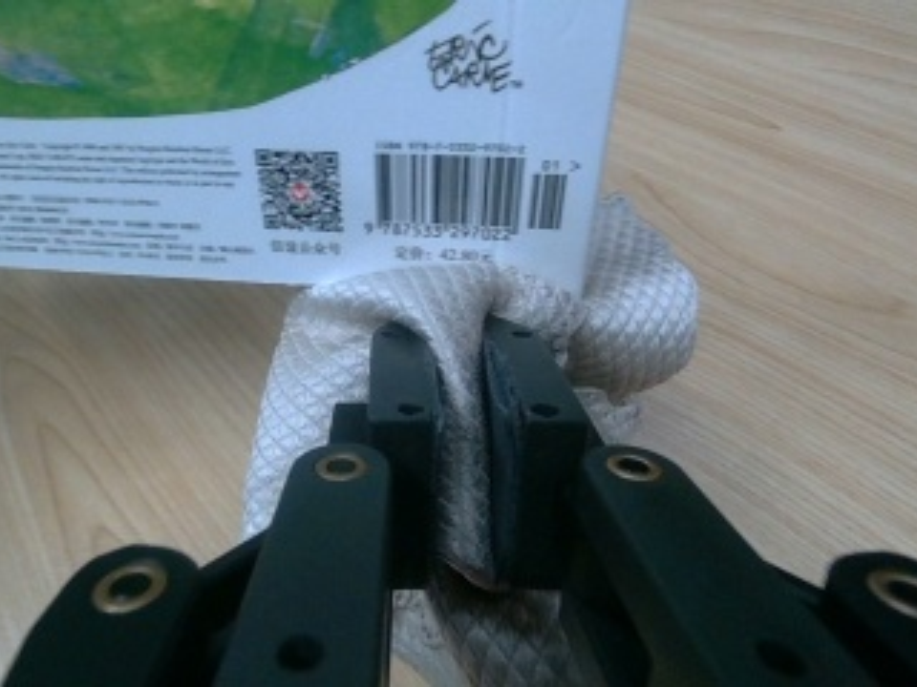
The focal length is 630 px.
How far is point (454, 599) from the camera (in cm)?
8.6
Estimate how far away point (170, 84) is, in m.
0.119
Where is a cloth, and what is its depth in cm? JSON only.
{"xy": [477, 631], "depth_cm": 8.4}
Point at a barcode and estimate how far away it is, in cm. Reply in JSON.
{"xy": [437, 190], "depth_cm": 10.1}
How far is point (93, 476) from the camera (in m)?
0.195
